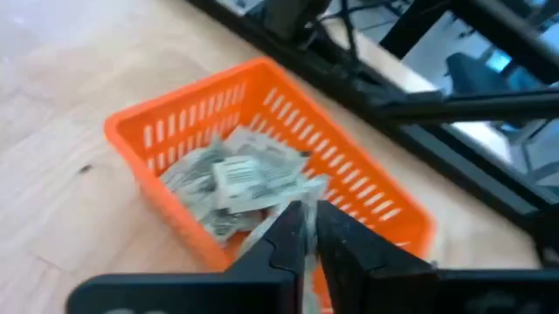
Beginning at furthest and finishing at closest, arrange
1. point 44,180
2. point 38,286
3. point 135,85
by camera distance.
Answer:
point 135,85 → point 44,180 → point 38,286

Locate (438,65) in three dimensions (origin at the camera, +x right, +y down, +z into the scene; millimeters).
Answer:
(1060, -636, 1891)

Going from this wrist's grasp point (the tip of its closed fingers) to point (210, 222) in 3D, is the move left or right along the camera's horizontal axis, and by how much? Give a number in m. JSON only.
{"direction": "left", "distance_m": 0.050}

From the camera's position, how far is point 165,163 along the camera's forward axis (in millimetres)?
167

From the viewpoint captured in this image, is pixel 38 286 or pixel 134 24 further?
pixel 134 24

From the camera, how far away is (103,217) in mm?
153

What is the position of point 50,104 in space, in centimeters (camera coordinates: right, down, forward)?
(-14.4, -3.5, 17.4)

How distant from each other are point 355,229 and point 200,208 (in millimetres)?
105

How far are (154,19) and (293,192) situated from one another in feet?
0.690

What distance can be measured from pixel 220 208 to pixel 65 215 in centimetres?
8.0

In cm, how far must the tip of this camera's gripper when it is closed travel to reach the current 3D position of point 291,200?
5.3

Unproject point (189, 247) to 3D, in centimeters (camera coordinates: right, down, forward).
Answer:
(-5.4, 5.1, 16.3)

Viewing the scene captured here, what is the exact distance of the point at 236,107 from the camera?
0.637 ft

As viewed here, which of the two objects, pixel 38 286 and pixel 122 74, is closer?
pixel 38 286

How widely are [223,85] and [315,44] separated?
0.172 metres

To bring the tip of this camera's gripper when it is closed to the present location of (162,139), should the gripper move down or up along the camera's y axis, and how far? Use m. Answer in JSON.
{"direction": "up", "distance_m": 0.030}

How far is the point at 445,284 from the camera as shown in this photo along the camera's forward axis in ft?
0.115

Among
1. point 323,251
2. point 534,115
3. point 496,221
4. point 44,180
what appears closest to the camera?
point 323,251

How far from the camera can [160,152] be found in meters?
0.157

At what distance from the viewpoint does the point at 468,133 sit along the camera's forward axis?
1.270 ft

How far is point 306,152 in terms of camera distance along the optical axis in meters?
0.196

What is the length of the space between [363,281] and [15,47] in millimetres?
250

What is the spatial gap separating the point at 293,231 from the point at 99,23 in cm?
24.6

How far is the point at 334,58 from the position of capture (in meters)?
0.304

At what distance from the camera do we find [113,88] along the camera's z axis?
0.652ft

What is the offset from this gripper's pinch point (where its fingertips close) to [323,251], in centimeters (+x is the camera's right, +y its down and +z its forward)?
(0.4, 1.1, -1.6)

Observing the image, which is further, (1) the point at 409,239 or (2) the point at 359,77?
(2) the point at 359,77
